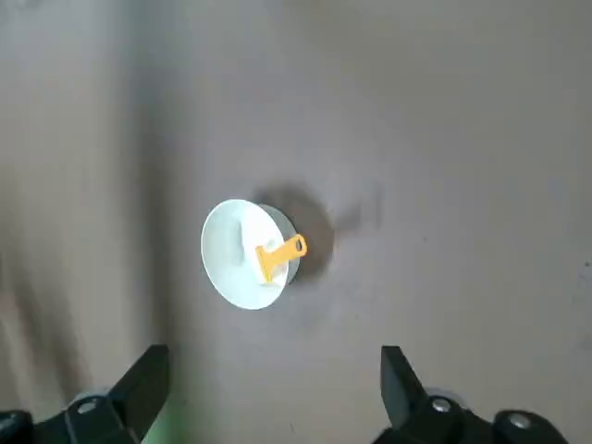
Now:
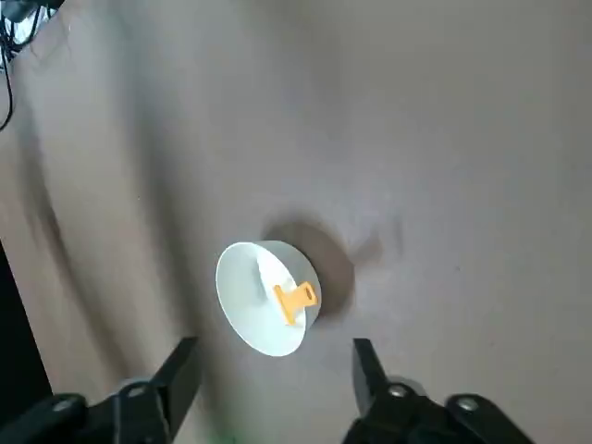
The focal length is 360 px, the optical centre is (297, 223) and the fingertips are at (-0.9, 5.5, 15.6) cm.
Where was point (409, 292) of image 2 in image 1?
[381, 259]
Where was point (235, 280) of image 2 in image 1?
[219, 240]
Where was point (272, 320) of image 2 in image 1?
[248, 280]
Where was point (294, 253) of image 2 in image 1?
[280, 216]
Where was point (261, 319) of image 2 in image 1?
[238, 278]
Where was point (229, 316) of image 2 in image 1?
[209, 271]
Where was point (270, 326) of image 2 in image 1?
[245, 285]
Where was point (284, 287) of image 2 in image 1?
[267, 247]
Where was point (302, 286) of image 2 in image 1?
[292, 240]
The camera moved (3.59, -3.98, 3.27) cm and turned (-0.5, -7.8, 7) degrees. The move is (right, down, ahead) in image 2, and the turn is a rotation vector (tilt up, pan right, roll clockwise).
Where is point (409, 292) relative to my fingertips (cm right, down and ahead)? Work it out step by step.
Same point in image 1: (381, 259)
Lens distortion: small
Without the rotation = (381, 259) rotated by (0.5, 7.8, -7) degrees = (438, 243)
Shift in y = 243 - 292 = -49 px
Pixels from centre = 243 - 223 = 20 px
Depth = (focal length * move down - pixels from centre * move ahead) / shift = (360 * (-3.98) - 20 * 3.27) / (-49) = (-1432.8 - 65.4) / (-49) = -1498.2 / (-49) = 30.6 cm
Right of the camera = (x - centre x) * depth / focal length = (409 - 297) * 30.6 / 360 = 9.5 cm
Down from the camera = (y - centre y) * depth / focal length = (292 - 223) * 30.6 / 360 = 5.9 cm
From the fingertips = (right, down, depth) - fingertips = (9.5, 5.9, 30.6) - (-0.9, 5.5, 15.6) = (10.4, 0.4, 15.0) cm
Between the fingers? no
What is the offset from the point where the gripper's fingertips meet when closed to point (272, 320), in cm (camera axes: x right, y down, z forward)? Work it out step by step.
Same point in image 1: (248, 280)
Lens distortion: small
Without the rotation = (248, 280) rotated by (0.5, 7.8, -7) degrees = (304, 279)
Shift in y = 279 - 320 = -41 px
Pixels from centre = 279 - 223 = 56 px
Depth = (focal length * move down - pixels from centre * move ahead) / shift = (360 * (-3.98) - 56 * 3.27) / (-41) = (-1432.8 - 183.12) / (-41) = -1615.92 / (-41) = 39.4 cm
Right of the camera = (x - centre x) * depth / focal length = (272 - 297) * 39.4 / 360 = -2.7 cm
Down from the camera = (y - centre y) * depth / focal length = (320 - 223) * 39.4 / 360 = 10.6 cm
From the fingertips = (right, down, depth) - fingertips = (-2.7, 10.6, 39.4) - (-0.9, 5.5, 15.6) = (-1.8, 5.1, 23.8) cm
Between the fingers? no
